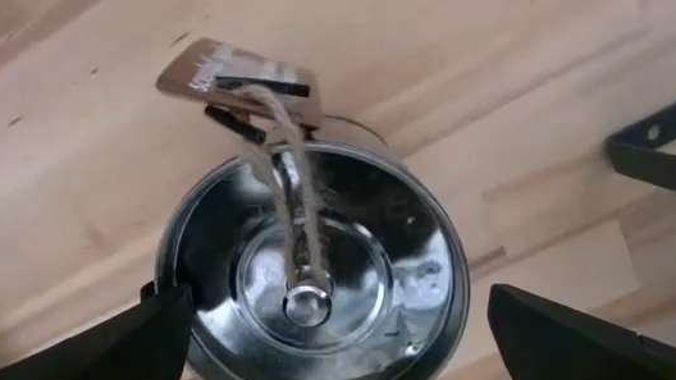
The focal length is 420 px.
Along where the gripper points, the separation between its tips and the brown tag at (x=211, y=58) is 19 mm.
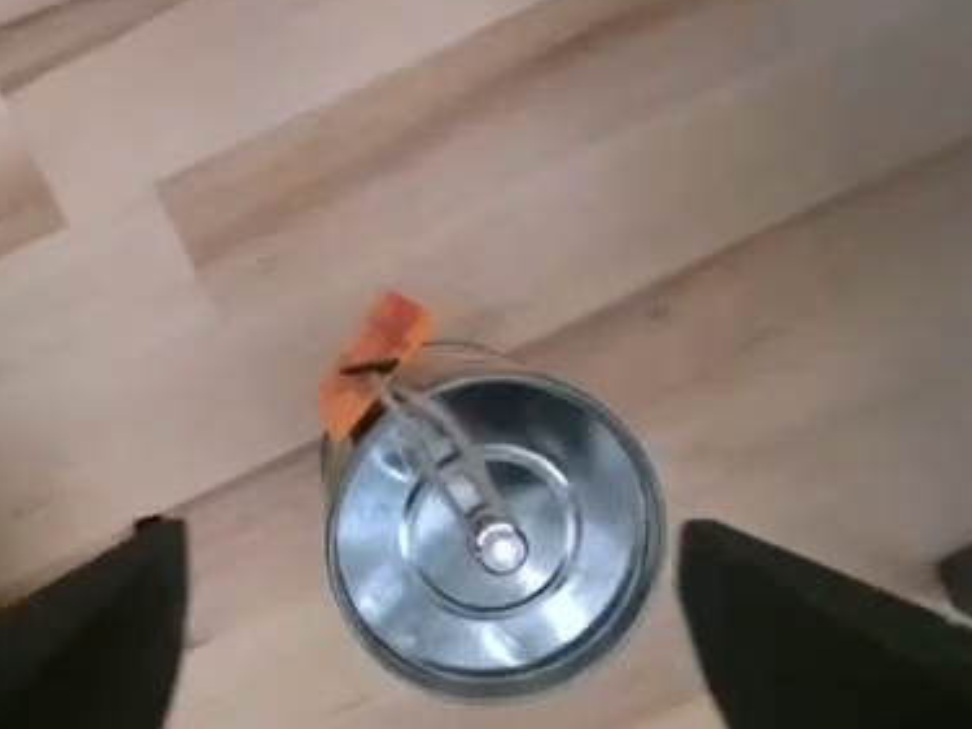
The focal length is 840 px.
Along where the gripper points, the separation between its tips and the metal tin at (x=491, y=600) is 65 mm.
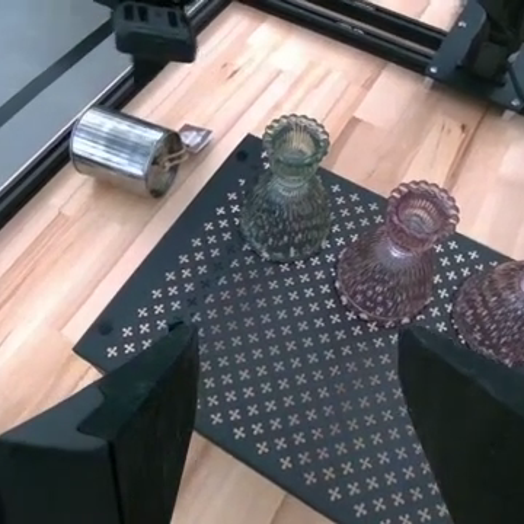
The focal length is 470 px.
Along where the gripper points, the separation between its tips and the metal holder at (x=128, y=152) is 385 mm.
